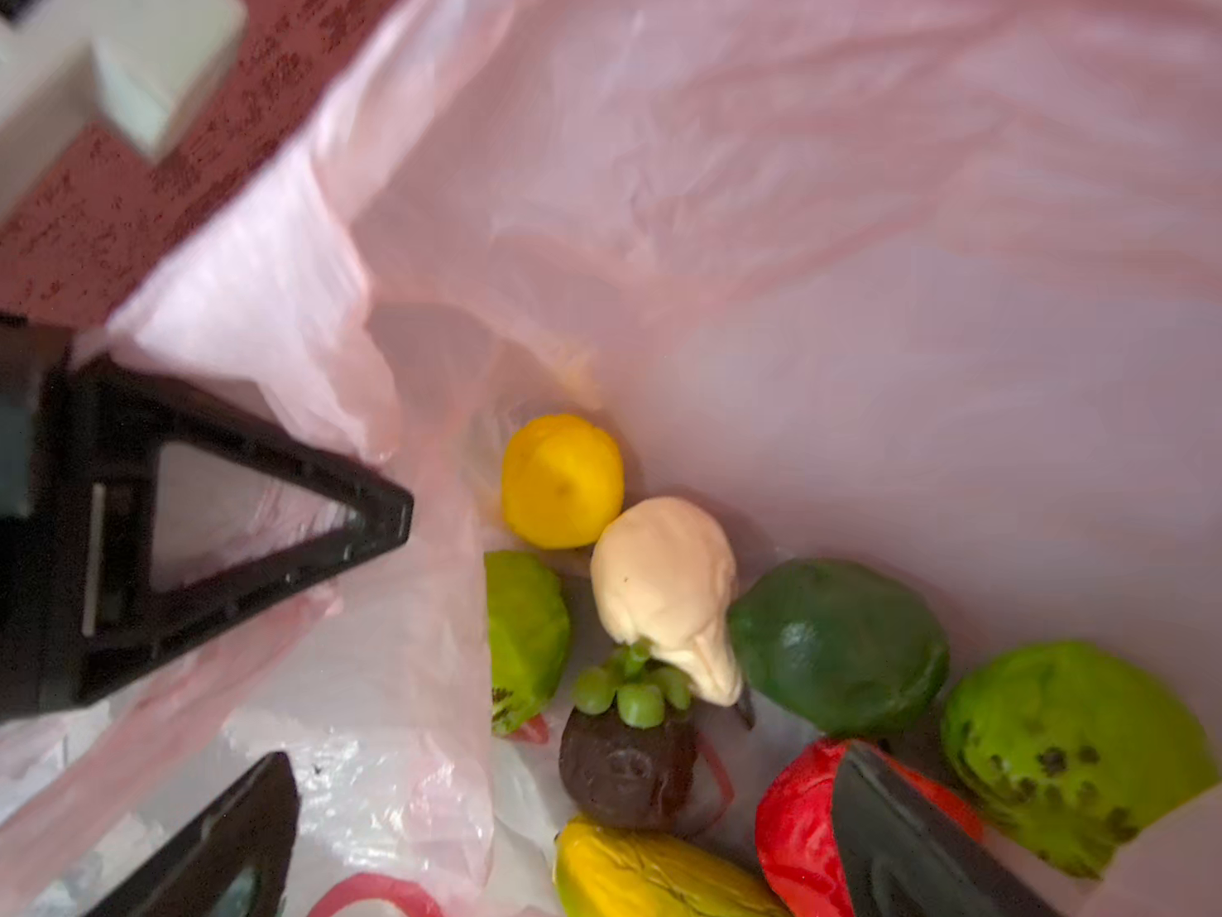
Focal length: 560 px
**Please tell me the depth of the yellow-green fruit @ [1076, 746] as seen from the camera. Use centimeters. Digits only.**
18

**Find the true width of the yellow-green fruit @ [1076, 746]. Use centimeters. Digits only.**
7

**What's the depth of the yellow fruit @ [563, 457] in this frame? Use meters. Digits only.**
0.28

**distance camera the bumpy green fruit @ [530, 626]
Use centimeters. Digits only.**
25

